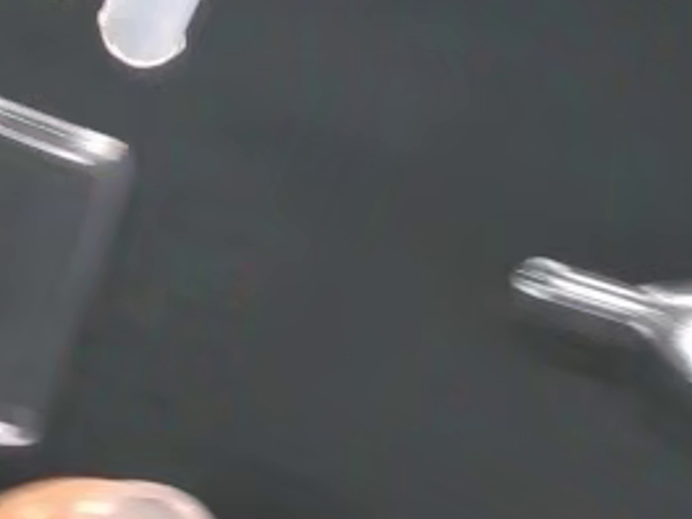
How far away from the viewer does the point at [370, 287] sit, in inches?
Roughly 17.9 inches.

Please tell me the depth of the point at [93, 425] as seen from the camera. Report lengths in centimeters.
Roughly 41.2 centimeters.

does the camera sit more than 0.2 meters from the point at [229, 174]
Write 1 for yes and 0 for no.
1

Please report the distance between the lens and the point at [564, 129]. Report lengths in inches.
Roughly 19.8 inches.

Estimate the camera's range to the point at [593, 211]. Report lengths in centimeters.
Roughly 49.0 centimeters.

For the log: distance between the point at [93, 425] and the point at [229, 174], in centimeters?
Roughly 8.8 centimeters.

